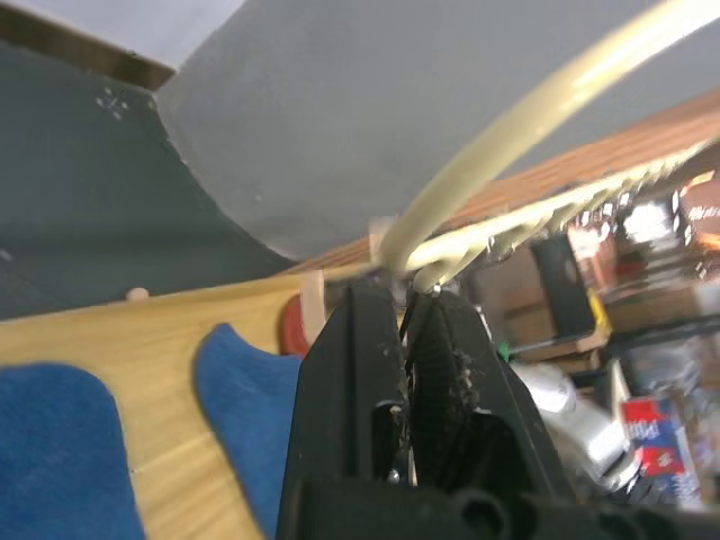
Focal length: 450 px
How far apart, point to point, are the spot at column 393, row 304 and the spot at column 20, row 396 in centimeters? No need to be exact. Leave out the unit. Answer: 25
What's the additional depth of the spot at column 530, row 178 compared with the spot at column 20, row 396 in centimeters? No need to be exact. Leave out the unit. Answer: 24
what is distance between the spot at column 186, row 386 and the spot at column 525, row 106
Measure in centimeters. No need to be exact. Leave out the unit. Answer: 30
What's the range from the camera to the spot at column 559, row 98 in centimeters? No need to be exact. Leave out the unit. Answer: 7
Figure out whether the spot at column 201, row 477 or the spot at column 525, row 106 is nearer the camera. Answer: spot at column 525, row 106
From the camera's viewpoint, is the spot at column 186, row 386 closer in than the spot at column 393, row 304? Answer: Nope.
